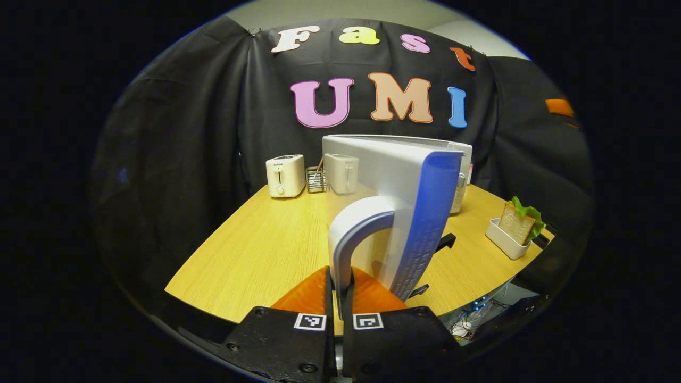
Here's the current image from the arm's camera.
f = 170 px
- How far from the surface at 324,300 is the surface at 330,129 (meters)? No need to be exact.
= 0.76
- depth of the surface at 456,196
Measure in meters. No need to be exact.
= 0.41
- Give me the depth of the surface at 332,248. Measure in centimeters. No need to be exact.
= 9
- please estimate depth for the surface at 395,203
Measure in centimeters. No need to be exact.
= 9
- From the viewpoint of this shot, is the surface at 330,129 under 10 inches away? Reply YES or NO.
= NO
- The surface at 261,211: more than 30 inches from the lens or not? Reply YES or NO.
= NO
